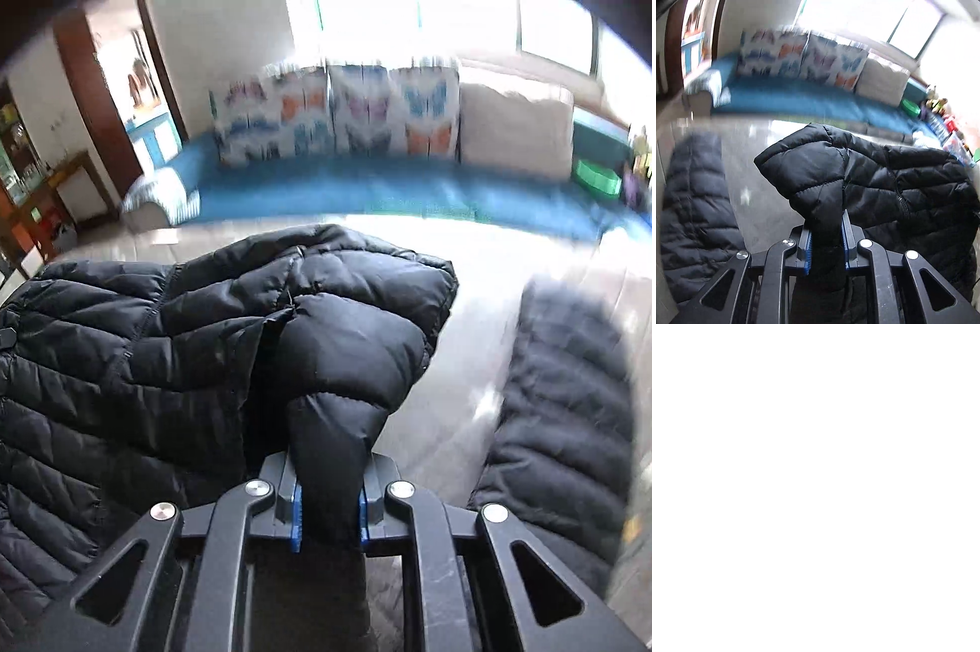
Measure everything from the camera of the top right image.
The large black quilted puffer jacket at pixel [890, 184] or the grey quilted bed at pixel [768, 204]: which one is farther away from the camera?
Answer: The grey quilted bed
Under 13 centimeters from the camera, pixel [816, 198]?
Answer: Yes
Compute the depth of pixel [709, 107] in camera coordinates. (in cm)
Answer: 67.1 centimeters
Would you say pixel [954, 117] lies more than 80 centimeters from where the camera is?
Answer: Yes
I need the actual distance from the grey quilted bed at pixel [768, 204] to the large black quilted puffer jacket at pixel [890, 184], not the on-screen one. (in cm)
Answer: 19.7 centimeters
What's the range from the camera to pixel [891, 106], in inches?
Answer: 54.1 inches
